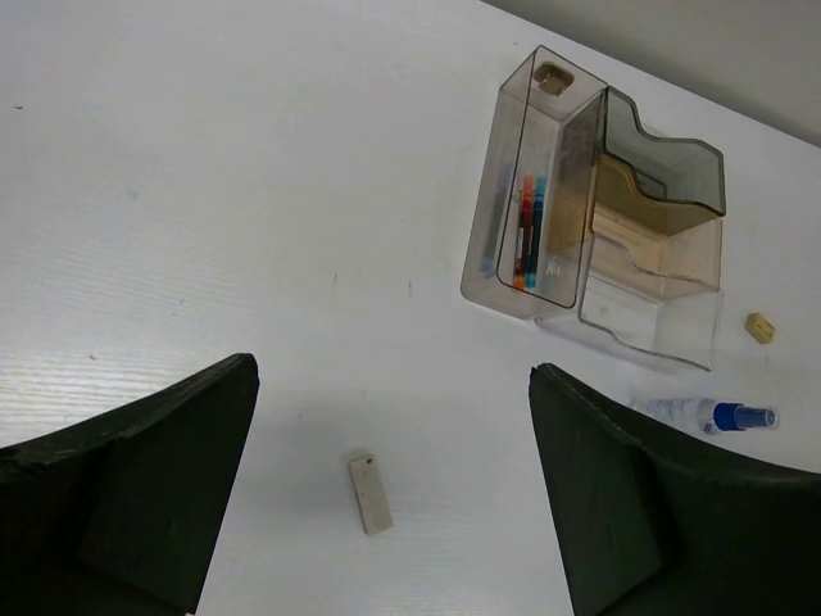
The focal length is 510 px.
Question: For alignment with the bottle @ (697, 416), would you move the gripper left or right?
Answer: Confirmed: right.

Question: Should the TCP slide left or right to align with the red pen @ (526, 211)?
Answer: Going by the photo, right.

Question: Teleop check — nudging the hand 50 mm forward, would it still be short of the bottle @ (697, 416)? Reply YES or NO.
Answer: YES

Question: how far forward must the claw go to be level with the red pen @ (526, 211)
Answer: Looks like 296 mm.

